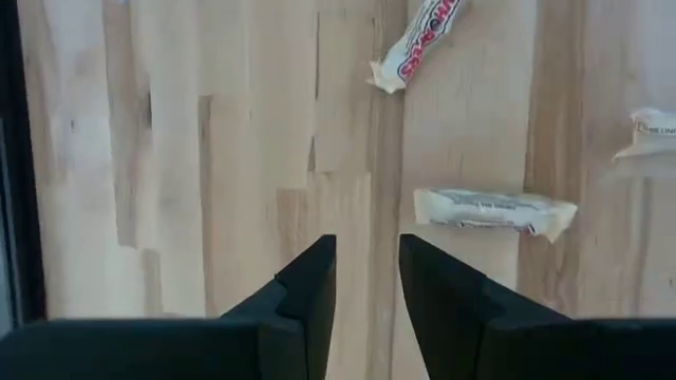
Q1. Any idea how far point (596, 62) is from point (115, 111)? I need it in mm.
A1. ~359 mm

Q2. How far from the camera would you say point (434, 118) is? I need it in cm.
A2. ~22.2 cm

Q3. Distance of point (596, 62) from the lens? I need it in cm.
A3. ~19.4 cm

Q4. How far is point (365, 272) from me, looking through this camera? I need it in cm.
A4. ~23.9 cm

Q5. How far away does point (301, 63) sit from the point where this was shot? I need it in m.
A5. ~0.247 m

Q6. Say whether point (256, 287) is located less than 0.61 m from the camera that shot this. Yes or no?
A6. yes

